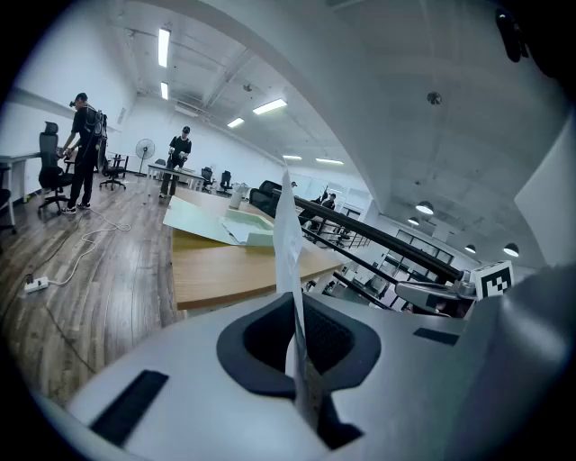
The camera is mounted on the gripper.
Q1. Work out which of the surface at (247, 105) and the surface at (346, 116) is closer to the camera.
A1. the surface at (346, 116)

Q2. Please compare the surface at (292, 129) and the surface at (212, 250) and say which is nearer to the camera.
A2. the surface at (212, 250)

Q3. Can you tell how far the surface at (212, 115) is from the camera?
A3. 3.69 metres

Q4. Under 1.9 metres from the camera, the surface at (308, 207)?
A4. yep

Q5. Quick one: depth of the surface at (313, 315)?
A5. 0.08 metres

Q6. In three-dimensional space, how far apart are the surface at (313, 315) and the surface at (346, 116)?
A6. 2.27 metres

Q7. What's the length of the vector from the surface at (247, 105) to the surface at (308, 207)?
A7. 4.50 metres

